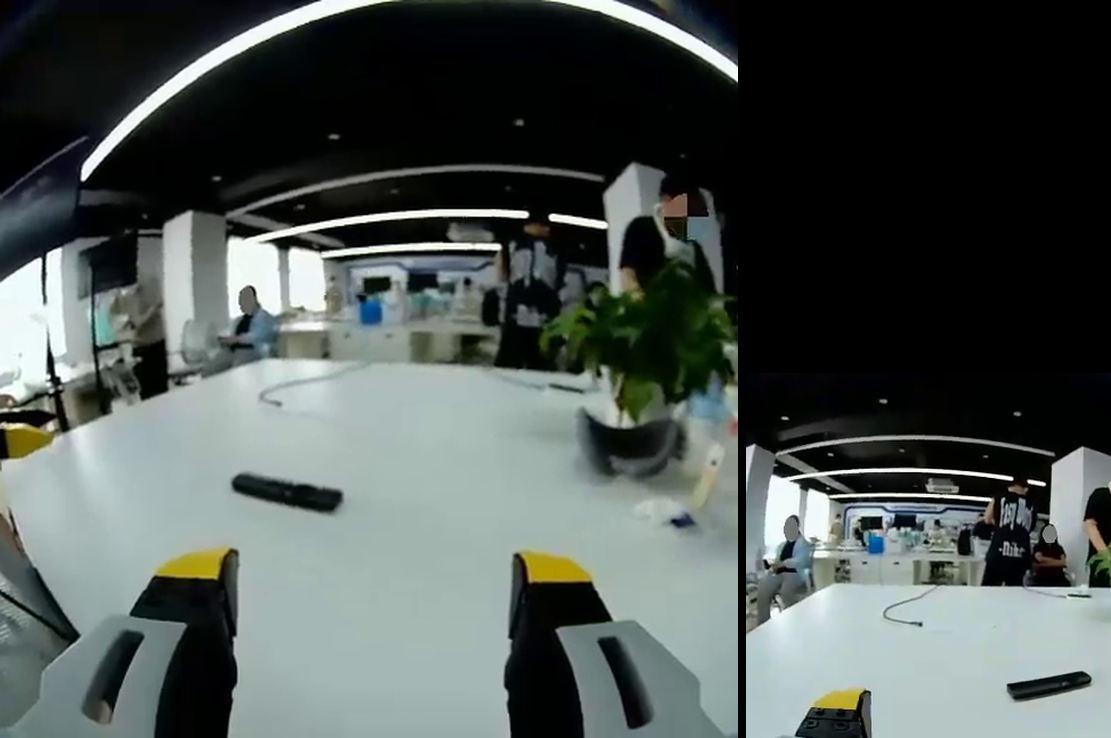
Input: Could you estimate how far the white desk at (965, 646) is from the camera? Report lengths in centimeters. Roughly is fine. Answer in a sentence.
Output: That's 51cm.
Input: Give me the range from the camera to the spot at pixel (844, 679). Report lengths in centimeters. Roughly is fine. Tell me briefly.
Output: Roughly 37cm.
Input: Say the depth of the spot at pixel (1081, 634). Report lengths in centimeters. Roughly is fine. Answer in a sentence.
Output: The spot at pixel (1081, 634) sits about 52cm away.
Input: depth check: the spot at pixel (1005, 660) beyond the spot at pixel (1045, 481)?
Output: nope
